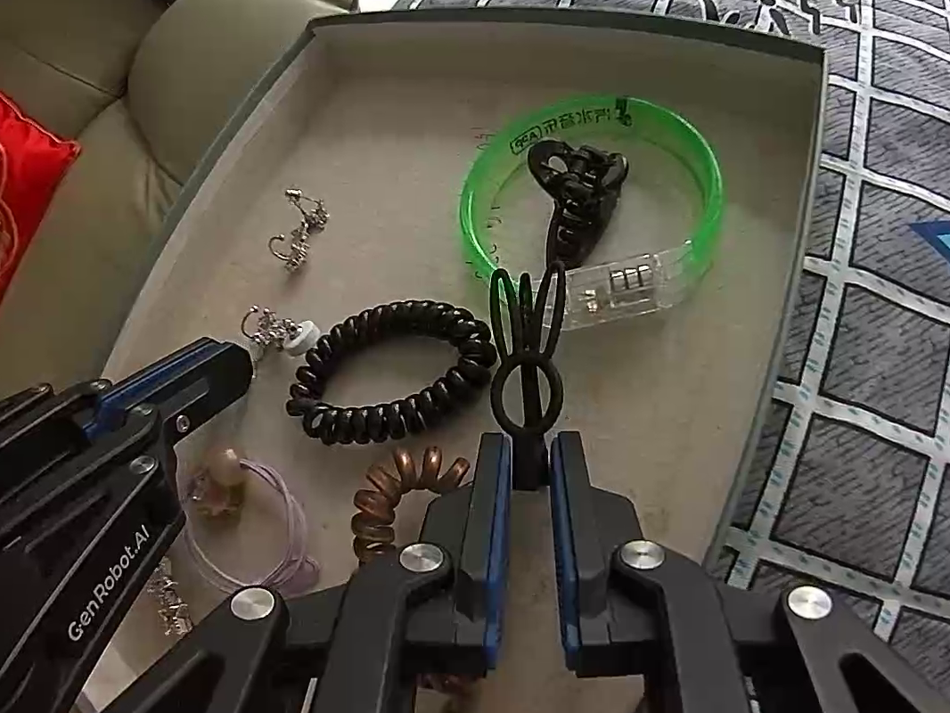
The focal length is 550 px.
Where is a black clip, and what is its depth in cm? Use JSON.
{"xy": [527, 314], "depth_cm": 13.4}
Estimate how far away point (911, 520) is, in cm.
10.5
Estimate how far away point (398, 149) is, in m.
0.193
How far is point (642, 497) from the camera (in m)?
0.125
